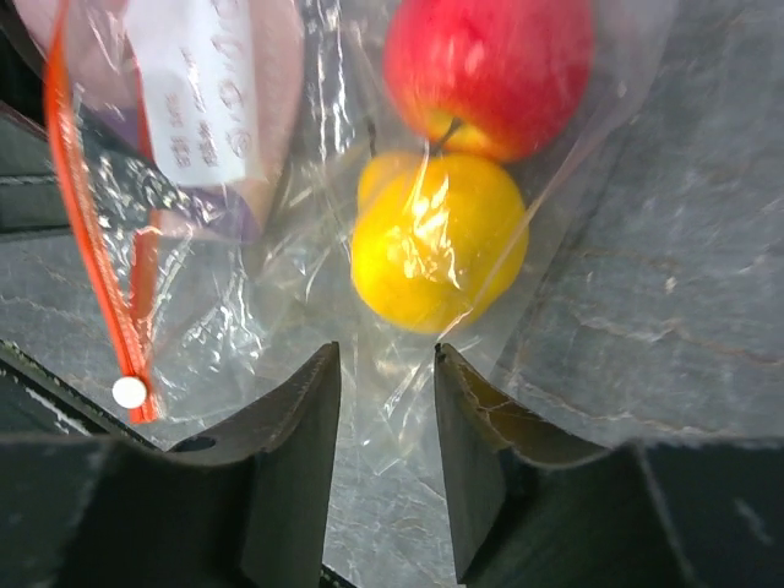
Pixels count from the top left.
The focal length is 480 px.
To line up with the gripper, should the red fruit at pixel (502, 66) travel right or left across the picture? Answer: Left.
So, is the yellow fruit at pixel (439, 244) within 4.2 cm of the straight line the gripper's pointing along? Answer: Yes.
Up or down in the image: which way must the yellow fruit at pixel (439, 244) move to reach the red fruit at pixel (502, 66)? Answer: Up.
